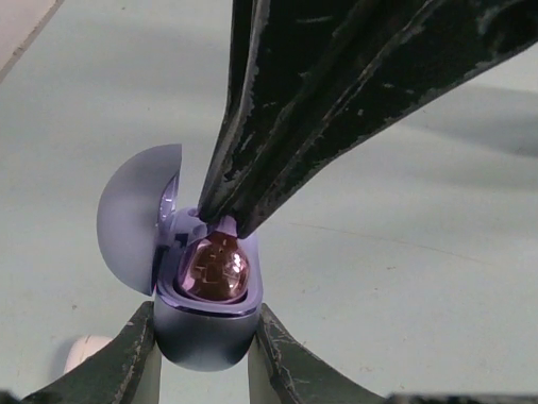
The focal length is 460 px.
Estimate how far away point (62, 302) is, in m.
0.434
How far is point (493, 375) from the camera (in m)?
0.364
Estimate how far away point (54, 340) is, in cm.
41.6
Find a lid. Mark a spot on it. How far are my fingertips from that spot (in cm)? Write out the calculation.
Where the fingertips would meet: pixel (209, 314), depth ≈ 14.9 cm
Lid: pixel (140, 188), depth ≈ 11.7 cm
Forward = object depth − fingertip depth = 11.7 − 14.9 = -3.2 cm
Right of the fingertips ≈ -1.7 cm
Down from the fingertips ≈ -3.6 cm
Total distance = √(forward² + right² + down²) = √((-3.2)² + (-1.7)² + (-3.6)²) = 5.1 cm
